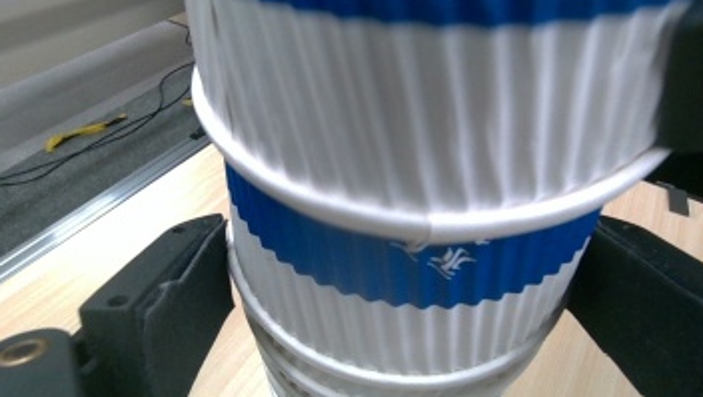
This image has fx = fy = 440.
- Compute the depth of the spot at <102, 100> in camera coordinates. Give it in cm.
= 169.6
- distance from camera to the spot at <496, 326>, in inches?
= 2.5
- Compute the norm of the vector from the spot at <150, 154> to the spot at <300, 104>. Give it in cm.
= 162.6
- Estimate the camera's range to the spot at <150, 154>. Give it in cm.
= 151.0
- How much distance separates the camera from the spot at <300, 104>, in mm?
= 44
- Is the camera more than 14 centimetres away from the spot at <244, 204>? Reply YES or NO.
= NO
